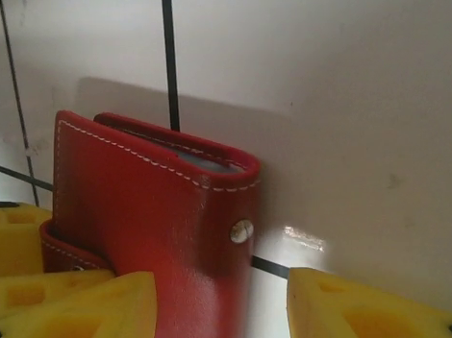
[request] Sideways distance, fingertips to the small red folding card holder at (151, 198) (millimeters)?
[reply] 19 millimeters left.
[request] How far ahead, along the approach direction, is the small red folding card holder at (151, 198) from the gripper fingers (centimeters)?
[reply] 2.0 centimeters.
